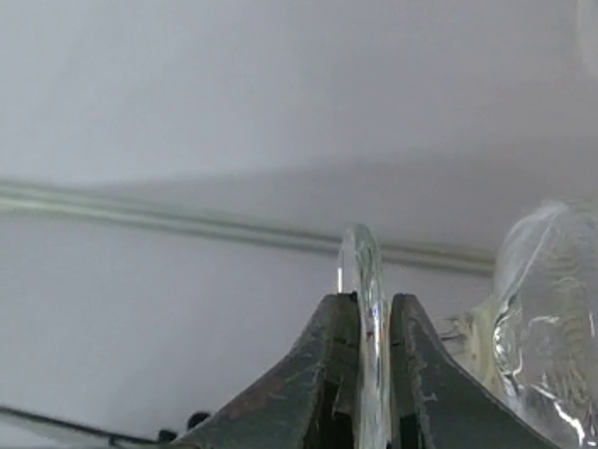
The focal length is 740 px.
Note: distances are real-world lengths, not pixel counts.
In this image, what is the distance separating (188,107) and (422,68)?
30.3 centimetres

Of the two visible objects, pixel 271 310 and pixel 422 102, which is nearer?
pixel 422 102

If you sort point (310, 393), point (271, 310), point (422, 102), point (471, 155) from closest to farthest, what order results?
point (310, 393), point (422, 102), point (471, 155), point (271, 310)

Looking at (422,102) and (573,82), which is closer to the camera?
(573,82)

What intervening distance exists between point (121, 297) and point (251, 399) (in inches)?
40.20

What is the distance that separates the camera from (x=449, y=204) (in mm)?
1032

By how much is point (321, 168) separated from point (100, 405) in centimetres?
42.4

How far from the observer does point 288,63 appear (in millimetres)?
844

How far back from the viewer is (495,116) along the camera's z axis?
2.832ft

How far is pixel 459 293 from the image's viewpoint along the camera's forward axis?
1106 millimetres

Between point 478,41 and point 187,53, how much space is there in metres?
0.33

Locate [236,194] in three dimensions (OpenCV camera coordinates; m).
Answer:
(-0.087, -0.045, 1.085)

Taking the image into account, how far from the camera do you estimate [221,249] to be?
1.12 meters

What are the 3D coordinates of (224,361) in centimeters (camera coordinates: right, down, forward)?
(-9.9, 18.8, 103.8)

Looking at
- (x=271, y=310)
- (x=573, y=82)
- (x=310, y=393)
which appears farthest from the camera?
(x=271, y=310)

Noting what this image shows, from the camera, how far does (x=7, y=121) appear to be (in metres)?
1.02

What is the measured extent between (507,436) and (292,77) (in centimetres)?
81.0

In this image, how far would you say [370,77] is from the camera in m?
0.84

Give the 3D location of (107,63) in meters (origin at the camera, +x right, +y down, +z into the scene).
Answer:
(-0.222, -0.190, 0.888)

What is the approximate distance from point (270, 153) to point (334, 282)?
23.4 centimetres

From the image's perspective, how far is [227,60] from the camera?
2.798 feet

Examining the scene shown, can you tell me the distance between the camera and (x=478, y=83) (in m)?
0.82
